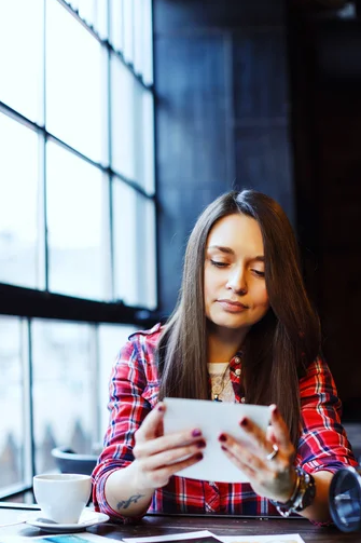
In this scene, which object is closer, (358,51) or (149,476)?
(149,476)

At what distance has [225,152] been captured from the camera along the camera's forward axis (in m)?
5.68

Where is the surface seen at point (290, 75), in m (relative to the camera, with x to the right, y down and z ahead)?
(0.77, -1.38, 5.81)

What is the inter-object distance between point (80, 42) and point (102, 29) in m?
0.44

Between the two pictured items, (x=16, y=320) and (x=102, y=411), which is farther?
(x=102, y=411)

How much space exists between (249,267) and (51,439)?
2224mm

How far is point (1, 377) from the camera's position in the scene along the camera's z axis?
10.9ft

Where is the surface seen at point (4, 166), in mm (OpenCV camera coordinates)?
(-698, -415, 3255)

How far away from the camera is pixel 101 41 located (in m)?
4.62

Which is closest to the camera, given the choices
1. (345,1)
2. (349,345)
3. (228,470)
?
(228,470)

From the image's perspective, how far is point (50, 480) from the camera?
1.40m

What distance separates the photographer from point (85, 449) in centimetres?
426

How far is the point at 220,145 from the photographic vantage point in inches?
224

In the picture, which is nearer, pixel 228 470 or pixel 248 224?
pixel 228 470

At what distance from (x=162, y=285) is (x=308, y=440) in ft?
13.0

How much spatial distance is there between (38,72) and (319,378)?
2.25 meters

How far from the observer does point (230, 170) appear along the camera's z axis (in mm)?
5647

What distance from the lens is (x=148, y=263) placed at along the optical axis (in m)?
5.57

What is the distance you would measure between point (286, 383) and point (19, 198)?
1919 millimetres

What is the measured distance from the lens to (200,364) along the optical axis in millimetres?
1803

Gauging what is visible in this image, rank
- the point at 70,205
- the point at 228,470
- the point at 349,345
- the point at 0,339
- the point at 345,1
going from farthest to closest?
the point at 349,345
the point at 345,1
the point at 70,205
the point at 0,339
the point at 228,470

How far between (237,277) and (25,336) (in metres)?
1.89

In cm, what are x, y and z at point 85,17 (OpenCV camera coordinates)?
(-50, -134, 435)
